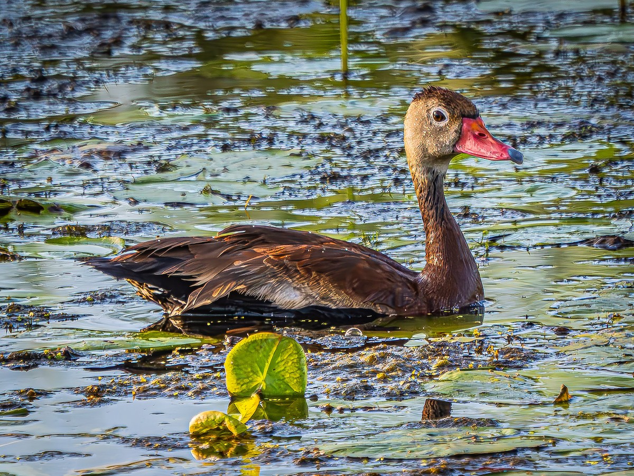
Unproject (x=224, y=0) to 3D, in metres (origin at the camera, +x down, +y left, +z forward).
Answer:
(-4.43, 1.72, 40.44)

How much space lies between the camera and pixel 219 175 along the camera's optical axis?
784 inches

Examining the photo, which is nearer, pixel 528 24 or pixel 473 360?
pixel 473 360

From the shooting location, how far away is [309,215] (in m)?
17.9

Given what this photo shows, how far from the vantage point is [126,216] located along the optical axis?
716 inches

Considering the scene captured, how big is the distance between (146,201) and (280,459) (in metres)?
9.48

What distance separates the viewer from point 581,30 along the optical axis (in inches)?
1281

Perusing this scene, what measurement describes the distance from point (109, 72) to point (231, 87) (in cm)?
246

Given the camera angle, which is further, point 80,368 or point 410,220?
point 410,220

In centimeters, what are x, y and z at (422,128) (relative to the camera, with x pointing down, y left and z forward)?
(-76, -74, 1515)

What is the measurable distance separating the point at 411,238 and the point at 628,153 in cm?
479

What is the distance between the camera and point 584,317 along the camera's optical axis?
13.1 meters

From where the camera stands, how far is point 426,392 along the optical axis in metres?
10.7

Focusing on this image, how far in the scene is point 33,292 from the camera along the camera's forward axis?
47.9ft

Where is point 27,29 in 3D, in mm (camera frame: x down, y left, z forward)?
(-3495, 4859, 36281)

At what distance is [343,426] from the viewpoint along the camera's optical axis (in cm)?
993

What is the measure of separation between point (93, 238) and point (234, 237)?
2138mm

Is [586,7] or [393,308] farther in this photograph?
[586,7]

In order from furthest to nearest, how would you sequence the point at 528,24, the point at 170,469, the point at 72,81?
the point at 528,24 → the point at 72,81 → the point at 170,469

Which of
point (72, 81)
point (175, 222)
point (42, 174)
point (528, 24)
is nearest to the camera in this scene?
point (175, 222)

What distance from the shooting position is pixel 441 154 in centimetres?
1509

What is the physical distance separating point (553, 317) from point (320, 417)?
3.35 meters

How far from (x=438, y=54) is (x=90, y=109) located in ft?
23.2
